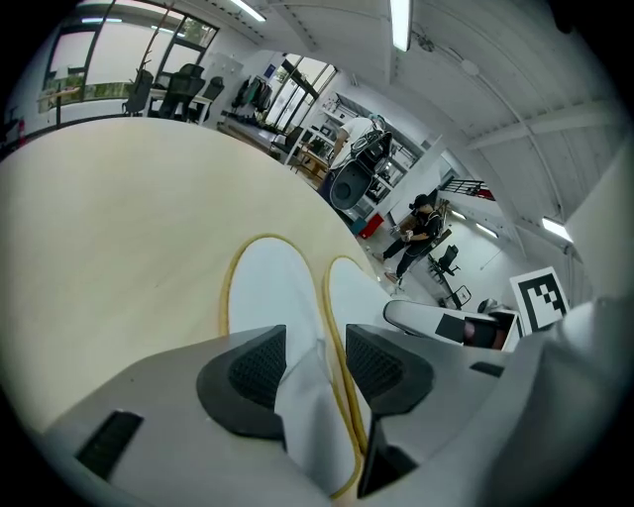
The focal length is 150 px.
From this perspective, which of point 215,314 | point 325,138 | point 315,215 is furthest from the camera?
point 325,138

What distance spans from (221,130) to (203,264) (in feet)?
15.329

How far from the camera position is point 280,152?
322.5cm

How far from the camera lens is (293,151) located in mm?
2542

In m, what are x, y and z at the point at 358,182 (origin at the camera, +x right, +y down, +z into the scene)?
(0.365, -0.649, 1.295)

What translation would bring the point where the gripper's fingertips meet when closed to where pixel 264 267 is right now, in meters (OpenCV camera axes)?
(-0.072, -0.035, 0.064)

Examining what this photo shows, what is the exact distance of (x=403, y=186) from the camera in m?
2.356

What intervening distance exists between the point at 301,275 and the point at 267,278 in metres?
0.050

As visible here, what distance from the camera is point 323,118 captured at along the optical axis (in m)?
2.375

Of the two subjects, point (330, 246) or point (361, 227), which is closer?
point (330, 246)

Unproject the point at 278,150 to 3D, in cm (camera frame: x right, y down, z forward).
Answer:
(-95.1, -246.1, 312.9)

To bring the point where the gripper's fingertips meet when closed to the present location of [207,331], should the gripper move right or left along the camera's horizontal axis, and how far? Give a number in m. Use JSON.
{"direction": "left", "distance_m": 0.098}

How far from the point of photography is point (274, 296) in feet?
0.513

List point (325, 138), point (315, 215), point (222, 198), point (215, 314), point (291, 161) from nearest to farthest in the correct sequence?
point (215, 314), point (222, 198), point (315, 215), point (325, 138), point (291, 161)

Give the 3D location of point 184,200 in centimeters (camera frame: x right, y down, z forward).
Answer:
(-18.8, -7.3, 16.4)

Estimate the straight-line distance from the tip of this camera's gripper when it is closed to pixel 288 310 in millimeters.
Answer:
62

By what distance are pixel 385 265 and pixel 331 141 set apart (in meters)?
2.413

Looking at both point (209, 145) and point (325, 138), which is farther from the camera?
point (325, 138)

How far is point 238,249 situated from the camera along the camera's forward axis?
0.171 m

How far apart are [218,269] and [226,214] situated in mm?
98

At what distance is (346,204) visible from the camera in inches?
53.57

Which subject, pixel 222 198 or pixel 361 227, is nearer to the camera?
pixel 222 198

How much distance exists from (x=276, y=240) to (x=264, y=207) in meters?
0.089

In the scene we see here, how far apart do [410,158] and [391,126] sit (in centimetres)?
73.8

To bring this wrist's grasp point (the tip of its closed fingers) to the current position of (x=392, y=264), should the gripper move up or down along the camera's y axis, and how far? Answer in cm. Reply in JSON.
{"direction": "down", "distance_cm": 19.0}

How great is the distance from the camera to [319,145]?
2602 millimetres

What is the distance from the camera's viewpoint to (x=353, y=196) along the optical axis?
134.0 cm
